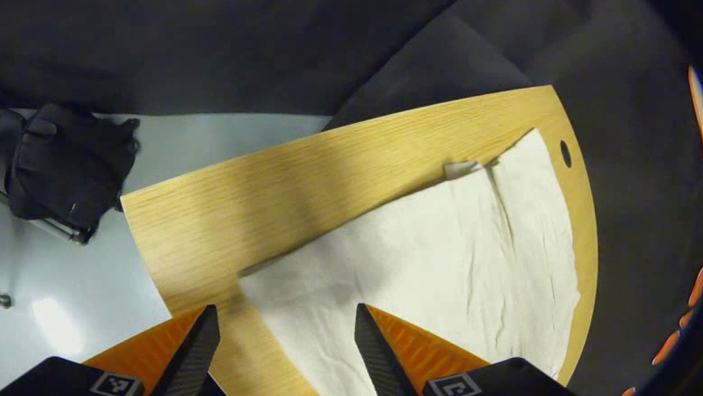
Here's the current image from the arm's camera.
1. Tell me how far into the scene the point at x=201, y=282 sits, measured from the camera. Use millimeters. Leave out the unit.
147
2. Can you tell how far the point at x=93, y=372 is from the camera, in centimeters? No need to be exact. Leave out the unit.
5
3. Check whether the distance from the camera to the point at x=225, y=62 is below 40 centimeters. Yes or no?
No
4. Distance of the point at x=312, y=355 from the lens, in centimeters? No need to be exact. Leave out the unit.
17
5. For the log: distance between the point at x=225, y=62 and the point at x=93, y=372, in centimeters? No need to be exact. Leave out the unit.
67
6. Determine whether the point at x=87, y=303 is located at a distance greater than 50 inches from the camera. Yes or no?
No
